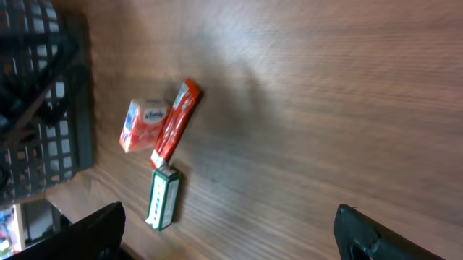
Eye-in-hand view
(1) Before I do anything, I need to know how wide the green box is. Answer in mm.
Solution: Around 36 mm across.
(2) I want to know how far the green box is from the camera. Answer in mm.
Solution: The camera is 321 mm from the green box.
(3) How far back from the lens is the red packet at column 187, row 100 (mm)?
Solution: Its depth is about 297 mm.
